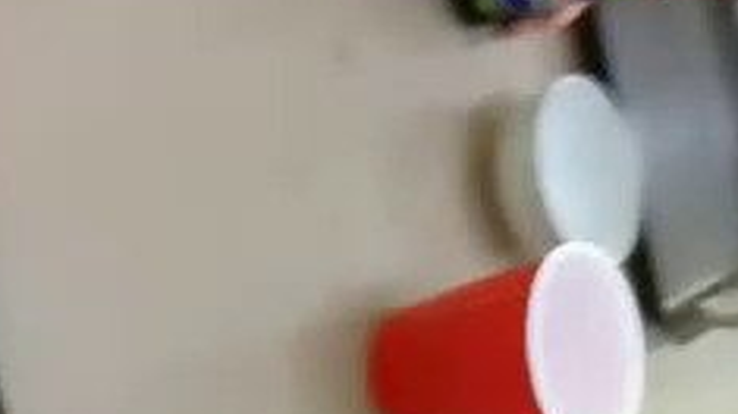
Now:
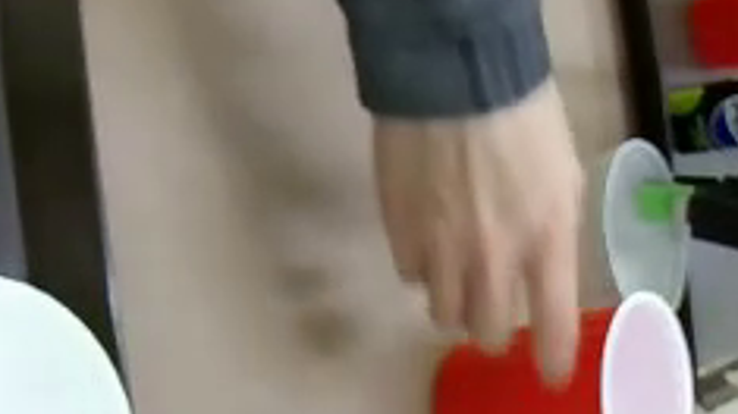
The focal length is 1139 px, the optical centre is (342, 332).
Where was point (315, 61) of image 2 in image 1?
[202, 41]
